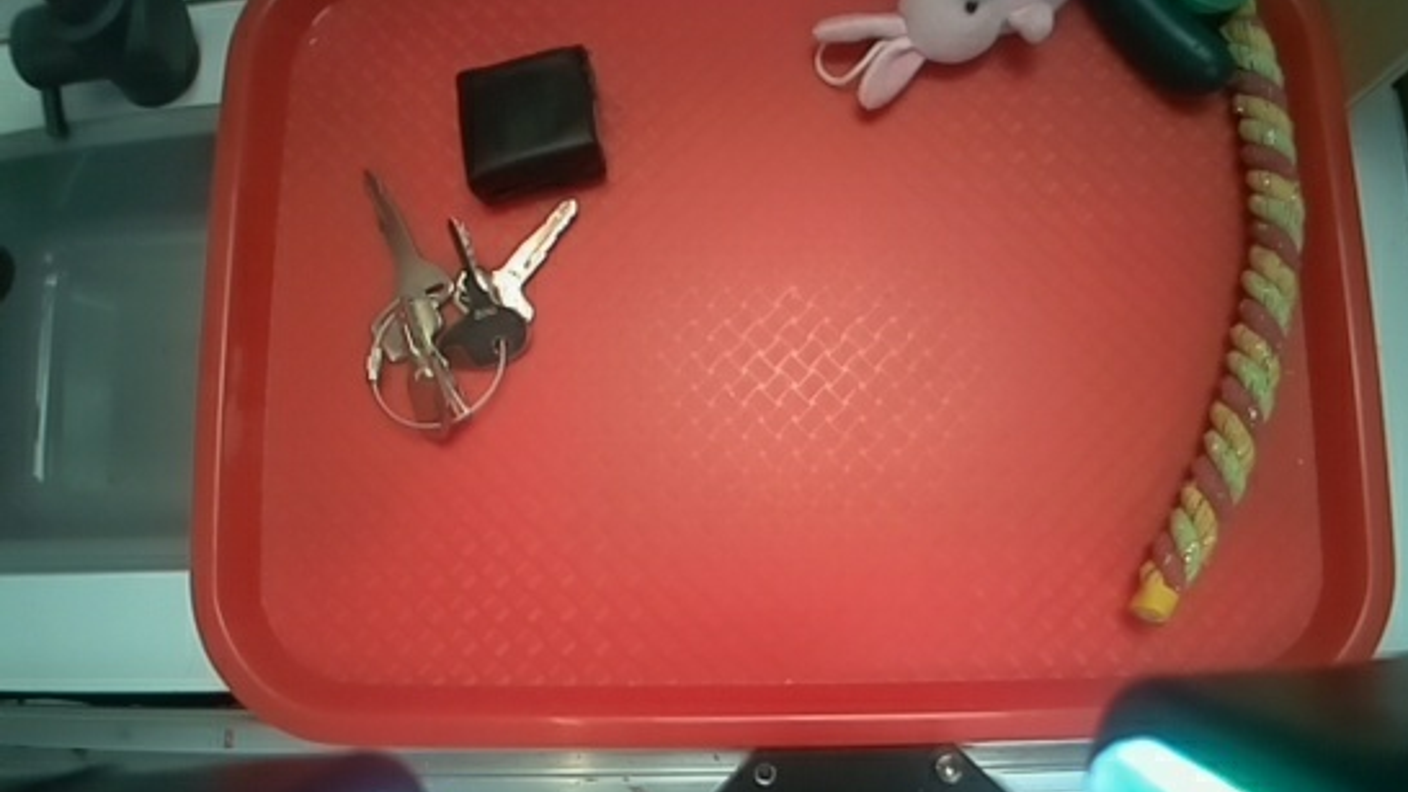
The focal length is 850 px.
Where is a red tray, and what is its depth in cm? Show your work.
Location: (772, 623)
Opposite edges: (204, 331), (1367, 316)
Apparent size = √((1367 - 204)² + (331 - 316)²) = 1163 px
Real size ≈ 41.1 cm
Distance from the camera = focal length · real size / apparent size = 850 · 41.1 / 1163 = 30.0 cm
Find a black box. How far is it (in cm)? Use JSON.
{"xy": [532, 122], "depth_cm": 28.4}
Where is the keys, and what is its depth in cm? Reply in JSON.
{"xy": [483, 339], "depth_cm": 29.8}
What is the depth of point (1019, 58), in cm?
31.4
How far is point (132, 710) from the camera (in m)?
0.288
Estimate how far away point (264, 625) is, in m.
0.287
